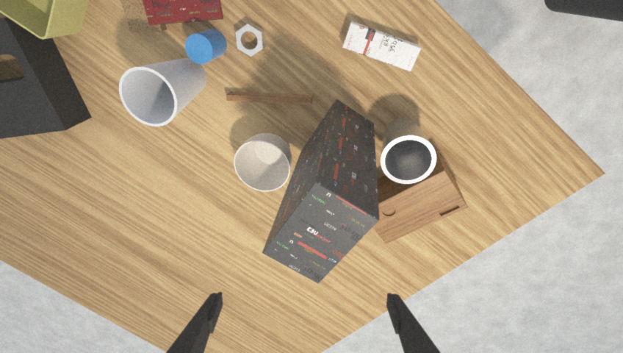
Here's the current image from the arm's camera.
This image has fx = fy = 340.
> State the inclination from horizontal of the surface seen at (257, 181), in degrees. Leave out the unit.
84
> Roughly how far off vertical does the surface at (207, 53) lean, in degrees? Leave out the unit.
89
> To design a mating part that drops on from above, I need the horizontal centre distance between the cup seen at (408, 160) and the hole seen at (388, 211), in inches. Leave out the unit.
3.3
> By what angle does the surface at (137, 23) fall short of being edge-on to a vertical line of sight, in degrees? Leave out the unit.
90
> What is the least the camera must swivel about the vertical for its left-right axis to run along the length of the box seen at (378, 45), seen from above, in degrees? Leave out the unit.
17
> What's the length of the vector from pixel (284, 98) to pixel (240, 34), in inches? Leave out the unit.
3.6
